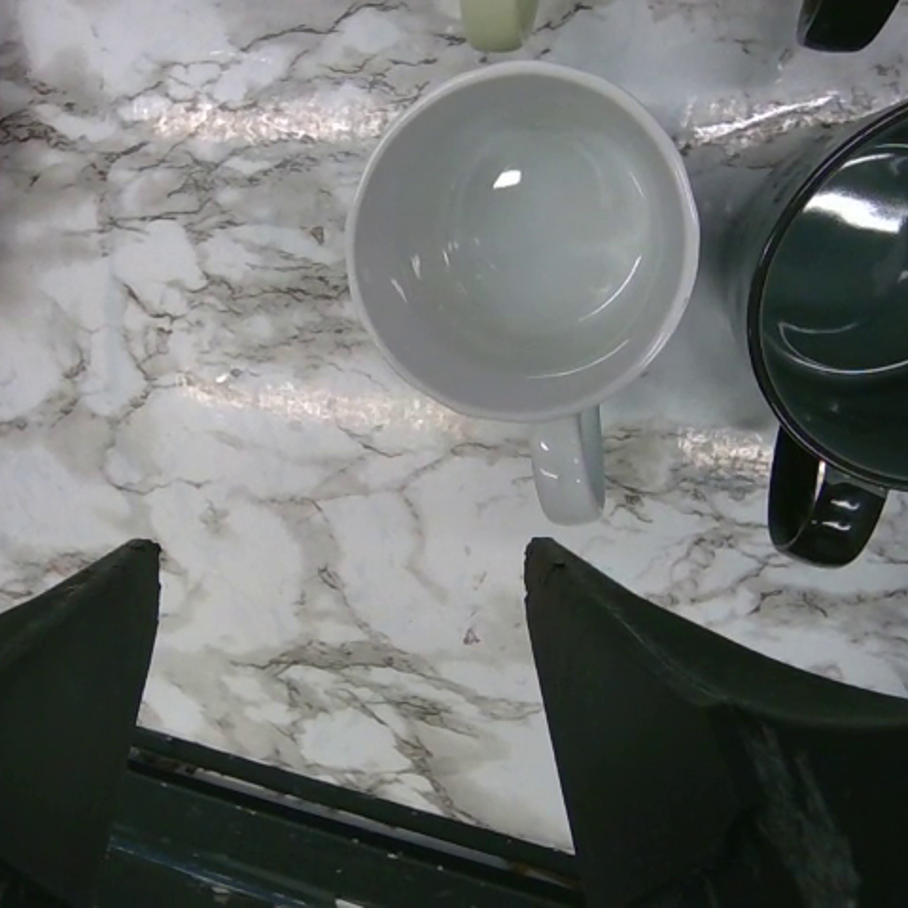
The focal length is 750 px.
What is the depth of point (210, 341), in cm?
32.0
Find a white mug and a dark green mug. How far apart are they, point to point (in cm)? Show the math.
White mug: pixel (521, 239), depth ≈ 26.7 cm
Dark green mug: pixel (876, 284), depth ≈ 23.3 cm
Offset in the image plane ≈ 10.9 cm
Depth offset = 26.7 - 23.3 = 3.4 cm
Total distance = sqrt(offset in the image plane^2 + depth offset^2) = sqrt(10.9^2 + 3.4^2) = 11.4 cm
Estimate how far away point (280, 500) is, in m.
0.34
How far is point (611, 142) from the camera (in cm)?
24.7
